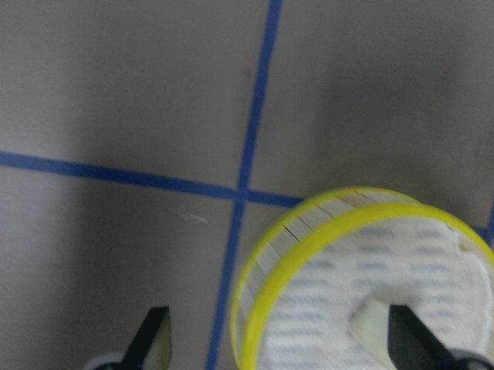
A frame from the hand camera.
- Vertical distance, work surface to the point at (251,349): 5.4 centimetres.
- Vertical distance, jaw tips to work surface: 13.4 centimetres.
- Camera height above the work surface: 27.7 centimetres.
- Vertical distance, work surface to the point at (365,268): 3.1 centimetres.
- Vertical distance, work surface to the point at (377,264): 3.1 centimetres.
